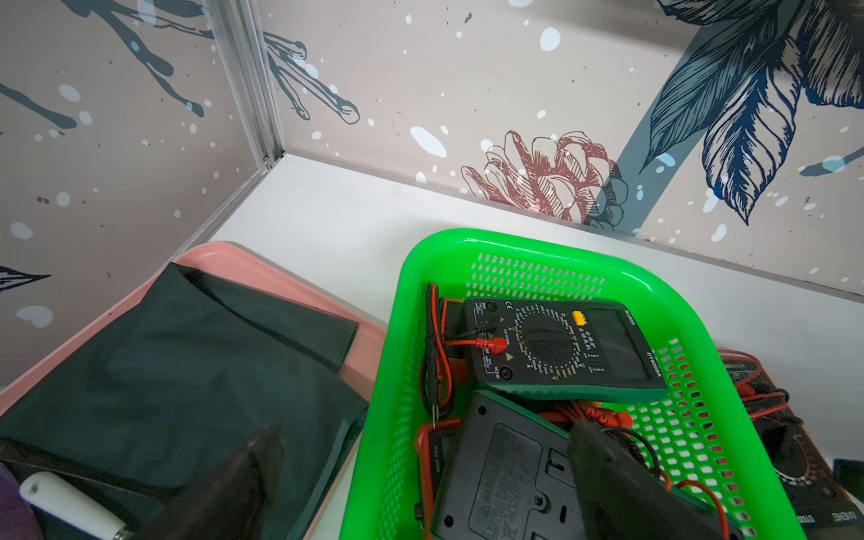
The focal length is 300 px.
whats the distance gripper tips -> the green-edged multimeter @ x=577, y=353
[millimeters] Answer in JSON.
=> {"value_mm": 200}
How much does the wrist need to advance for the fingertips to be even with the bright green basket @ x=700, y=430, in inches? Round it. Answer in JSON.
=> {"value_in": 4}
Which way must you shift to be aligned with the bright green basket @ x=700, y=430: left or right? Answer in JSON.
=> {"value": "right"}
